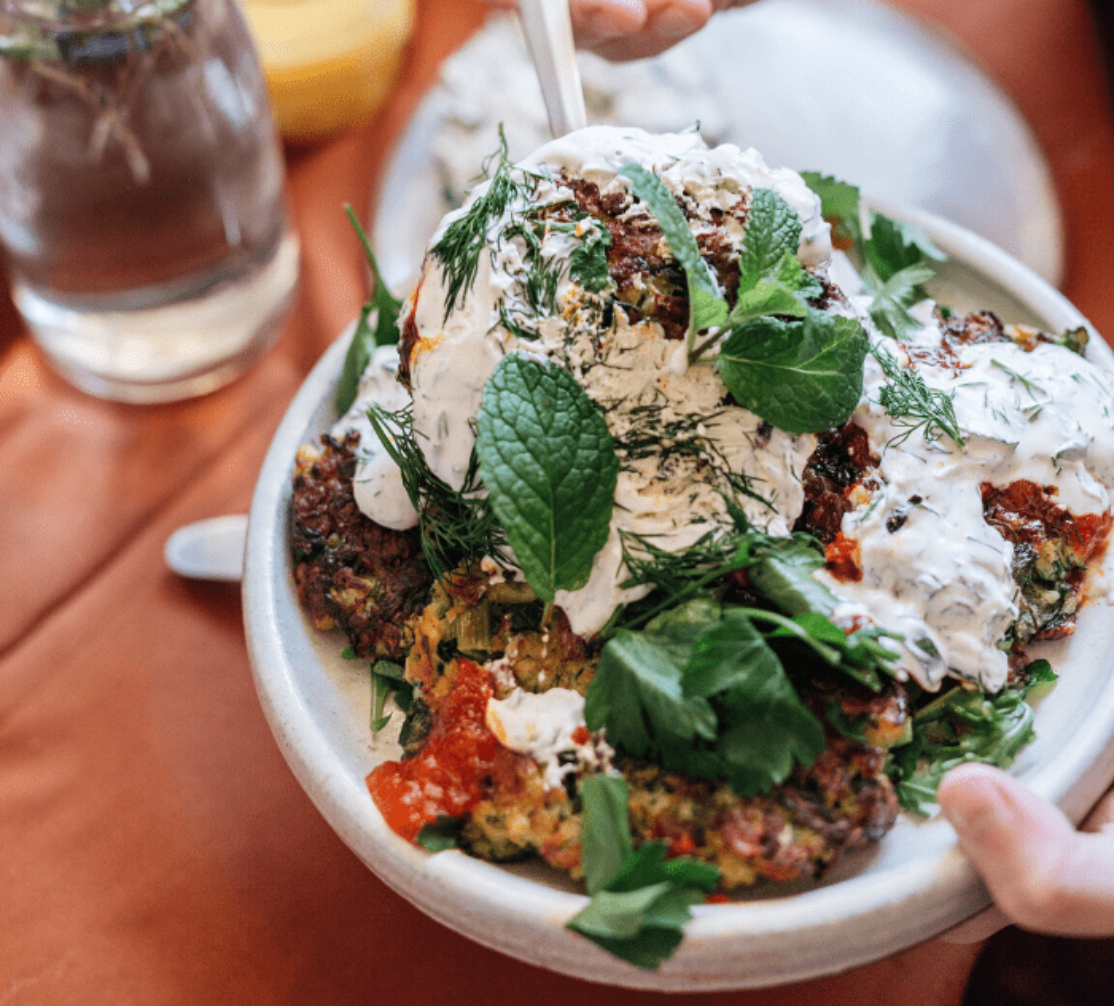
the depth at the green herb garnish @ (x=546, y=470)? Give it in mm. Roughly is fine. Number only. 323
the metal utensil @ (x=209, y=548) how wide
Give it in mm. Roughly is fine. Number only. 18
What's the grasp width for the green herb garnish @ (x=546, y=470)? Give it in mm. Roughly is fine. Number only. 27
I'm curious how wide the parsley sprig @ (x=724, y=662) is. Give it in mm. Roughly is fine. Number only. 53
